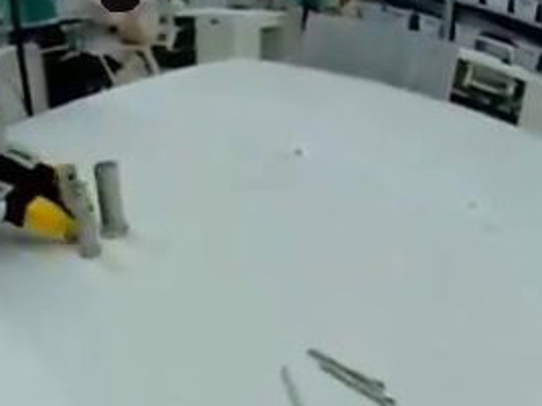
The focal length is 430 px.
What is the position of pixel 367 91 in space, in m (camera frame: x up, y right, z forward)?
(0.252, 0.218, 0.922)

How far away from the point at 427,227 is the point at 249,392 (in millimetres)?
263

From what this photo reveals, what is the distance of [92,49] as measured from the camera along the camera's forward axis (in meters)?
2.241

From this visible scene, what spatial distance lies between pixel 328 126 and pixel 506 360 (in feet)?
1.503

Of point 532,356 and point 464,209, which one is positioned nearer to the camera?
point 532,356

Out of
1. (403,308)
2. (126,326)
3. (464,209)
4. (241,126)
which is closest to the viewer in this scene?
(126,326)

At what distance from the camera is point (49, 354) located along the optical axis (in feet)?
0.735

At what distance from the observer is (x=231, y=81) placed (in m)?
0.894

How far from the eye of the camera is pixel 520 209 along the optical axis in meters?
0.481

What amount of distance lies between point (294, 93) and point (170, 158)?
0.402 metres

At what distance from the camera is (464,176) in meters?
0.540

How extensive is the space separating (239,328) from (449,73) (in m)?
0.958

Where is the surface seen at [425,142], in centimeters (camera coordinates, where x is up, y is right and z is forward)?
(10.4, 24.6, 64.7)

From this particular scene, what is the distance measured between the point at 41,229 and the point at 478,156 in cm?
61.5

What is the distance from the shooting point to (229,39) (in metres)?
3.423

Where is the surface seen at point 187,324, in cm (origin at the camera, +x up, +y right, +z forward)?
(-7.7, -5.3, 26.1)

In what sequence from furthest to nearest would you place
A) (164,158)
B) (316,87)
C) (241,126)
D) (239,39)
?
1. (239,39)
2. (316,87)
3. (241,126)
4. (164,158)

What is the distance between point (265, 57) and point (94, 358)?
3.966 m

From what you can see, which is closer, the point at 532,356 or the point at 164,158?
the point at 532,356

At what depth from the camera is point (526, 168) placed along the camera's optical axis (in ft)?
2.084

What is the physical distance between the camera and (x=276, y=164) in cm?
50.0

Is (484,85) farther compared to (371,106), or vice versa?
(484,85)

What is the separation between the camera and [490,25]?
4.139m
